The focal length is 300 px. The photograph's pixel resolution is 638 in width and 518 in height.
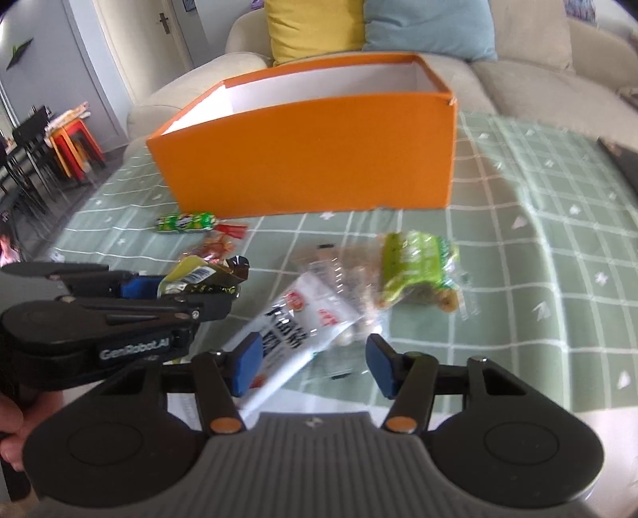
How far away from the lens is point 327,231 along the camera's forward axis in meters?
0.278

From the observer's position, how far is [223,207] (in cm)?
30.9

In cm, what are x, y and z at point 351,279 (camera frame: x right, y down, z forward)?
(2.5, 0.7, 20.9)

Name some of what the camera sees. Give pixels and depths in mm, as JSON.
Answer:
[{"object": "orange box", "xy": [311, 159], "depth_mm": 248}, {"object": "white noodle-snack packet", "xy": [302, 318], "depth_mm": 193}]

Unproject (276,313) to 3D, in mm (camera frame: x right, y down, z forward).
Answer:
(-27, 31, 206)

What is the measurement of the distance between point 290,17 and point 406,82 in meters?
0.823

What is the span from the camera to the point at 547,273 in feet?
0.618

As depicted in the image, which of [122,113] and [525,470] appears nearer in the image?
[525,470]

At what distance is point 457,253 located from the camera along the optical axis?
0.230 m

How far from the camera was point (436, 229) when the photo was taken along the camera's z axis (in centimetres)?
25.4

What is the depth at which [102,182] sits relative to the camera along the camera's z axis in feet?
5.831

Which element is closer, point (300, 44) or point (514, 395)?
point (514, 395)

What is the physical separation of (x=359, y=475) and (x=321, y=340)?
13.6cm

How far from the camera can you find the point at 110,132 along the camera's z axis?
5.887 ft

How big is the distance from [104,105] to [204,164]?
2.298 m

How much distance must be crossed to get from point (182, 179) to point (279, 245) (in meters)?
0.129

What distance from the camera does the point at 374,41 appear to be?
0.746m
